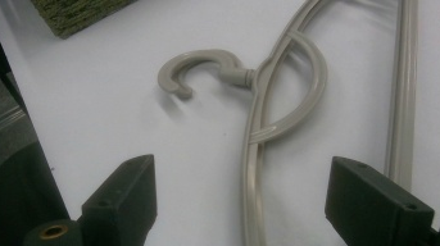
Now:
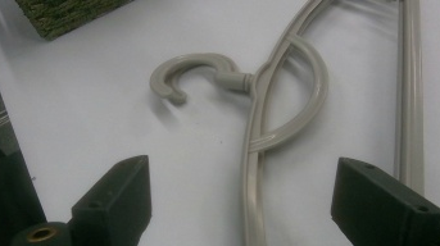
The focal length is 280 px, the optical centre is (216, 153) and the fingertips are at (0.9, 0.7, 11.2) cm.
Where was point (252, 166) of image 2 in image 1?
[252, 156]
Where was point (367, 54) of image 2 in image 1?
[367, 48]
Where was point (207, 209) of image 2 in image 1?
[210, 197]
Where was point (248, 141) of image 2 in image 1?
[248, 133]
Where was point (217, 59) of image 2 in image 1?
[221, 55]
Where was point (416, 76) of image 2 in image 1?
[411, 69]
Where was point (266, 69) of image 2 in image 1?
[267, 65]
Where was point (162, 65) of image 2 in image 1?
[169, 62]
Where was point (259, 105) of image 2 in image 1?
[260, 99]
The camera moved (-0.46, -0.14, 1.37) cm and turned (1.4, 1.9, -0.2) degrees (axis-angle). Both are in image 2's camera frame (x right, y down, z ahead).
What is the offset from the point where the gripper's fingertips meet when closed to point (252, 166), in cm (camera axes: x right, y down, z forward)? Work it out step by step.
Same point in image 1: (252, 156)
Lens distortion: small
Without the rotation = (252, 156) rotated by (-1.4, -1.9, 0.2) degrees = (243, 163)
Parallax in x = 243 − 252 = -9 px, too small to triangulate
Depth by eye ≈ 17.8 cm
Right of the camera = (x − centre x) × depth ÷ focal length = (252 − 216) × 17.8 ÷ 280 = 2.3 cm
Down from the camera = (y − centre y) × depth ÷ focal length = (166 − 153) × 17.8 ÷ 280 = 0.8 cm
Offset = (right, down, depth) − fingertips = (2.3, 0.8, 17.8) − (0.9, 0.7, 11.2) = (1.4, 0.1, 6.6) cm
Between the fingers? no
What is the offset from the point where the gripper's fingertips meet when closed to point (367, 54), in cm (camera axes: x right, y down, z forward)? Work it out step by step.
Same point in image 1: (367, 48)
Lens distortion: small
Without the rotation = (367, 48) rotated by (-1.4, -1.9, 0.2) degrees = (354, 58)
Parallax in x = 354 − 367 = -13 px
Pixels from centre = 354 − 216 = 138 px
Depth = (focal length × move right − pixels from centre × move ahead) ÷ parallax = (280 × (-0.46) − 138 × 1.37) ÷ (-13) = (-128.8 − 189.06) ÷ (-13) = -317.86 ÷ (-13) = 24.5 cm
Right of the camera ≈ 13.4 cm
Down from the camera ≈ -8.8 cm
Offset = (right, down, depth) − fingertips = (13.4, -8.8, 24.5) − (0.9, 0.7, 11.2) = (12.5, -9.5, 13.3) cm
Between the fingers? no
